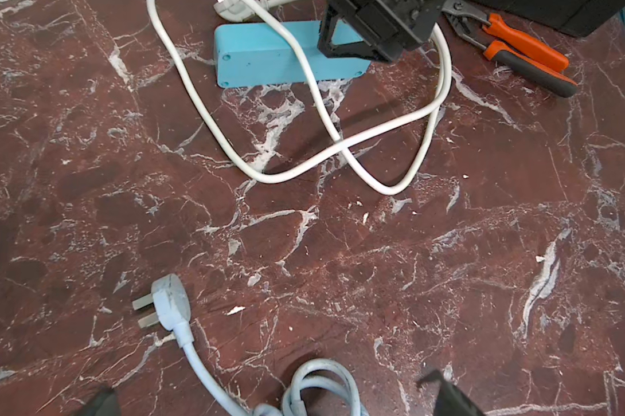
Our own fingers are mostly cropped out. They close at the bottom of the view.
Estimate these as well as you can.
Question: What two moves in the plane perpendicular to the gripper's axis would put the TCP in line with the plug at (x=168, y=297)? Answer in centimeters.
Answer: left: 7.9 centimeters, then down: 11.1 centimeters

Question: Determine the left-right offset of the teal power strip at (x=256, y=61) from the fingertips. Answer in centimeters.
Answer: left: 1.8 centimeters

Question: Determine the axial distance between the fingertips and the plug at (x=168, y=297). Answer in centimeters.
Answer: 15.6 centimeters

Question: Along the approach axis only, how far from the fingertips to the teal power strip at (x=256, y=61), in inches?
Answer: 12.2 inches

